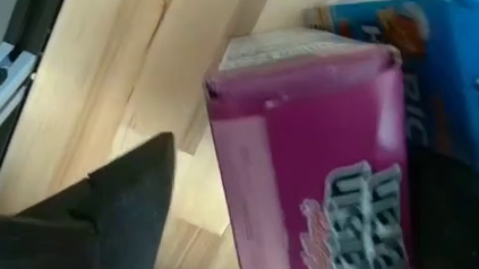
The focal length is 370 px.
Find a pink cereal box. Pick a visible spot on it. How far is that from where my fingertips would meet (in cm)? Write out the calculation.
Where the fingertips would meet: at (279, 143), depth ≈ 10.9 cm
Pink cereal box: at (311, 166), depth ≈ 7.4 cm
Forward = object depth - fingertip depth = 7.4 - 10.9 = -3.5 cm
Right of the fingertips ≈ 0.3 cm
Down from the fingertips ≈ -0.1 cm
Total distance = √(forward² + right² + down²) = √((-3.5)² + 0.3² + (-0.1)²) = 3.5 cm
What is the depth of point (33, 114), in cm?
19.8
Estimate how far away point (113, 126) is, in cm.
20.0
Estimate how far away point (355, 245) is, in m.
0.077
